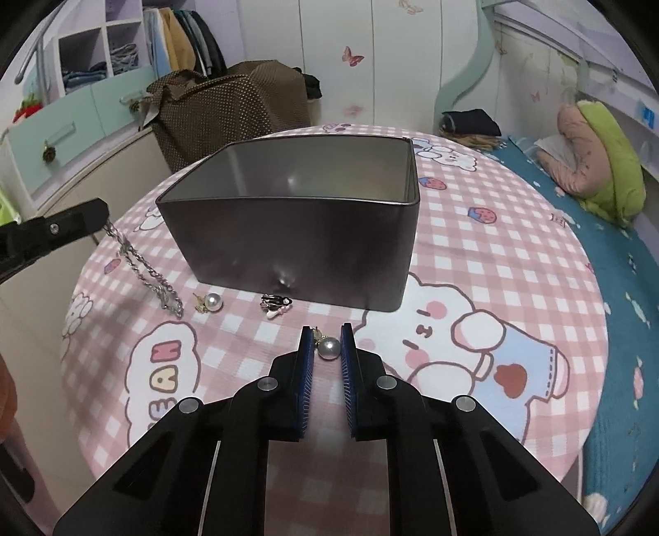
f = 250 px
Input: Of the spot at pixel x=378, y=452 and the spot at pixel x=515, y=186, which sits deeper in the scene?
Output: Comparing the spot at pixel x=515, y=186 and the spot at pixel x=378, y=452, the more distant object is the spot at pixel x=515, y=186.
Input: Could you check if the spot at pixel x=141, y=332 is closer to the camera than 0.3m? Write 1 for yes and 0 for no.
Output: 1
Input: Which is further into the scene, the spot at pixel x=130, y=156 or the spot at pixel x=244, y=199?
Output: Between the spot at pixel x=130, y=156 and the spot at pixel x=244, y=199, the greater distance from the camera belongs to the spot at pixel x=130, y=156.
